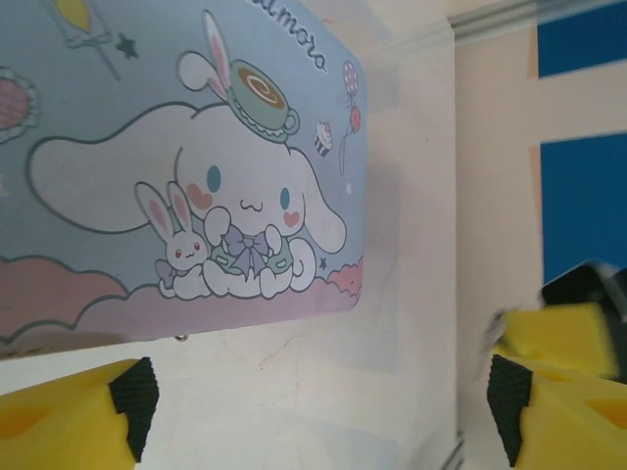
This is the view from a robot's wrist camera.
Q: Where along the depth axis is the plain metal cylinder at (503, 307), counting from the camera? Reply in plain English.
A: There isn't a plain metal cylinder in this view.
Q: Depth estimate for pixel (309, 189), please. Reply in plain English.
A: The camera sees pixel (309, 189) at a depth of 15.9 centimeters.
Q: Locate a tin box with one point.
A: (148, 147)
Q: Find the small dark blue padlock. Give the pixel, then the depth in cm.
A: I can't answer that: there isn't a small dark blue padlock in the photo.
